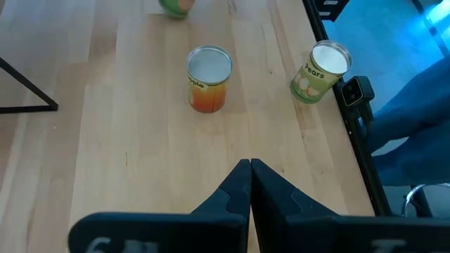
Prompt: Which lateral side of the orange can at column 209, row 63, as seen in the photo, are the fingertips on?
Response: Right.

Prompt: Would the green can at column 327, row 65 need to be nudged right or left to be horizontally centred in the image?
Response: Left.

